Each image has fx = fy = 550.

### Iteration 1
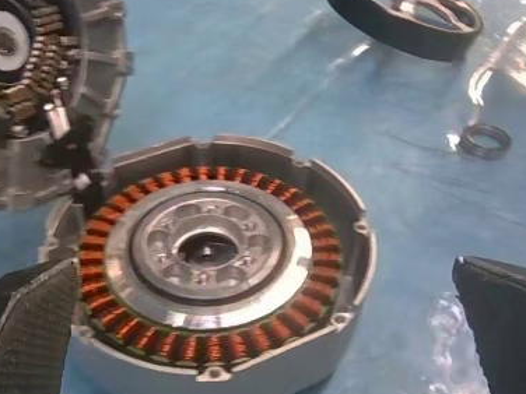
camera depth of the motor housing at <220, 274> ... 15.0cm
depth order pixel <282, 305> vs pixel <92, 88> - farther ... pixel <92, 88>
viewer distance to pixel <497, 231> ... 21.3cm
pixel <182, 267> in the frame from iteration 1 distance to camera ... 15.2cm
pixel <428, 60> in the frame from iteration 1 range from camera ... 30.7cm

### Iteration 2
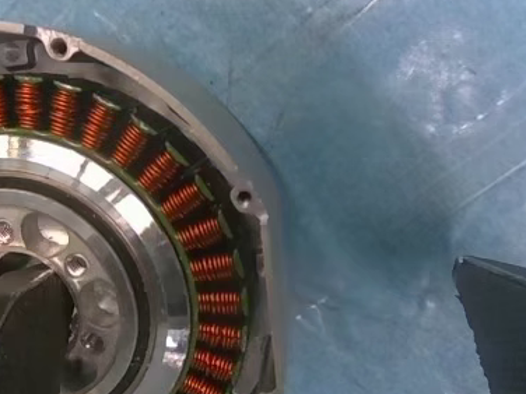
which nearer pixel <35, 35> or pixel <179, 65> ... pixel <35, 35>
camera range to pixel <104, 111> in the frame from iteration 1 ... 17.1cm
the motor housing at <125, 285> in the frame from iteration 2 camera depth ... 9.1cm
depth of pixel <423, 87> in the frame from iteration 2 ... 10.4cm
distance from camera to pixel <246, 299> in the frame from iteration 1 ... 14.5cm
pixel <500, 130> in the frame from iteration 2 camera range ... 10.5cm
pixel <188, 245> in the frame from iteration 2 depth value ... 9.1cm
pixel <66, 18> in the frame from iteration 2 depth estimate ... 10.7cm
